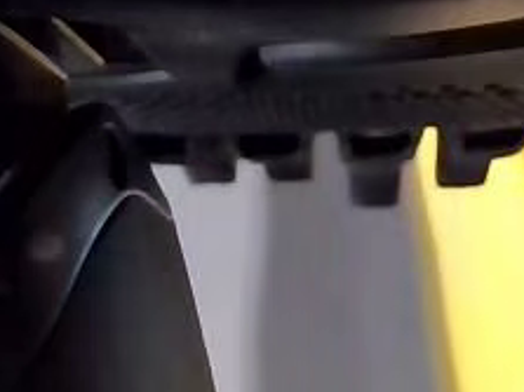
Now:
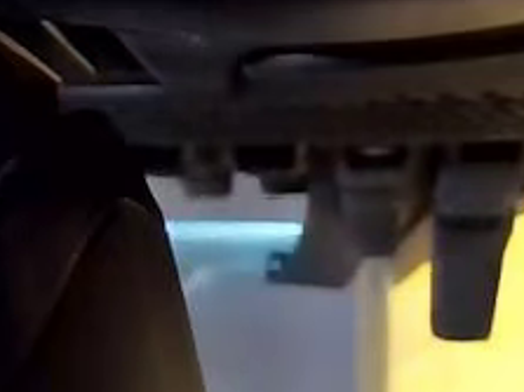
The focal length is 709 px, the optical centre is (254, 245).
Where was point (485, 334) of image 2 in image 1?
out of view
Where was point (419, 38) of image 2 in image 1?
on the gripper
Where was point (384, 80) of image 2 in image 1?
on the gripper
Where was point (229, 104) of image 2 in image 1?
on the gripper
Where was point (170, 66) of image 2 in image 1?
on the gripper
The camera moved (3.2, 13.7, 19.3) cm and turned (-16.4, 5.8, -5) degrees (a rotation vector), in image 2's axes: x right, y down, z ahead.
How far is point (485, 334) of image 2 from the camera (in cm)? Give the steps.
Same point in image 1: out of view, so can't triangulate
Depth by eye ~ 10.2 cm
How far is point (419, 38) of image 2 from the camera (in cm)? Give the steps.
Same point in image 1: it moves with the camera, so can't triangulate
Depth by eye ~ 5.8 cm
